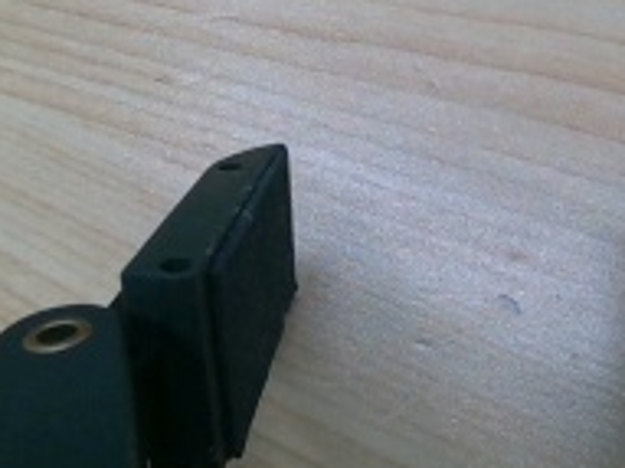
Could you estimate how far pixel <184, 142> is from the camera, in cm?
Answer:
The distance between the lens and pixel <184, 142> is 12.6cm.
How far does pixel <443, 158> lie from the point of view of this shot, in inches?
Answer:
The depth of pixel <443, 158> is 4.6in.
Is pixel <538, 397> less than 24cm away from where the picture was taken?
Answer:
yes
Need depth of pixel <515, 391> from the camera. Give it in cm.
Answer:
From the viewpoint of this photo, pixel <515, 391> is 10.0cm away.
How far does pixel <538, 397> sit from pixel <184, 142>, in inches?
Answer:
From pixel <184, 142> to pixel <538, 397> it is 2.8in.
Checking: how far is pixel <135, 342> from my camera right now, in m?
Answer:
From the lens, pixel <135, 342> is about 0.070m away.
